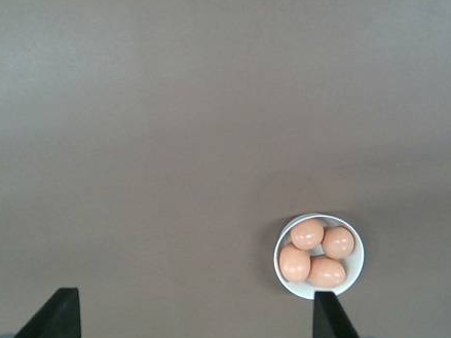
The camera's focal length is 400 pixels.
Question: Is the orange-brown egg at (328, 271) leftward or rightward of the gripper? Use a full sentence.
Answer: To reach the orange-brown egg at (328, 271), the hand has to go right.

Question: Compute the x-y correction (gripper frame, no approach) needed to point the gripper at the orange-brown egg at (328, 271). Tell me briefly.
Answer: Go 5.8 in right and 5.3 in down.

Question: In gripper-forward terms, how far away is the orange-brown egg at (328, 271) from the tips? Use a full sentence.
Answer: Ignoring sideways offset, the orange-brown egg at (328, 271) is ahead of the fingertips along the approach axis by 13.5 in.

